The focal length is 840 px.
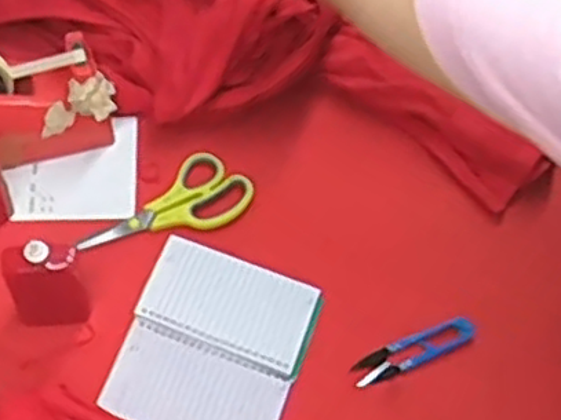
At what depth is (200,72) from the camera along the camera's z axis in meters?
0.73

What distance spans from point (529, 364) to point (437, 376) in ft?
0.26

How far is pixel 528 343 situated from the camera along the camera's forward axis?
28.33 inches

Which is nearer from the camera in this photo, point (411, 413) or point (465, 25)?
point (465, 25)

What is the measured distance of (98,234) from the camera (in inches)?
28.23

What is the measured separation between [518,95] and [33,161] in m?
0.54

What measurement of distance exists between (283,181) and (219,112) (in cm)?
8.7

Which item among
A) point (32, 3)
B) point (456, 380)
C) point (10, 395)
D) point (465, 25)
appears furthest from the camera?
point (32, 3)

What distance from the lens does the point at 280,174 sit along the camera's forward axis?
2.474ft

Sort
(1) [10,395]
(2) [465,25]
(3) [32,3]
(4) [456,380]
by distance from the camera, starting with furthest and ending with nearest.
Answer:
(3) [32,3] → (4) [456,380] → (1) [10,395] → (2) [465,25]

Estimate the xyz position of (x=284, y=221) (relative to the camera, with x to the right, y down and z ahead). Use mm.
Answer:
(2, 9, 754)

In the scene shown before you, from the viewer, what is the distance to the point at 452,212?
74.7cm

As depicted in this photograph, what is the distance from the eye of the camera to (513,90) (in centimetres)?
30.3

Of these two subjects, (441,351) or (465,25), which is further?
(441,351)

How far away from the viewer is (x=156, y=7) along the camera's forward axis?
2.579 feet

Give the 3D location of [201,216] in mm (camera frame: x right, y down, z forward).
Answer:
(-70, 6, 733)

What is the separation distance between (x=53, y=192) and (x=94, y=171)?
1.65 inches

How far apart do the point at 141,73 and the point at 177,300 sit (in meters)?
0.22

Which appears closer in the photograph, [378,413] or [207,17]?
[378,413]

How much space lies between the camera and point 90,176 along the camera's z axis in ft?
2.43

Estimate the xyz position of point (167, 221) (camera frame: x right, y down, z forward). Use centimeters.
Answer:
(-9.9, 0.9, 72.3)

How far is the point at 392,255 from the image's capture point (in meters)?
0.75

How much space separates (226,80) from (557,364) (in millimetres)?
366
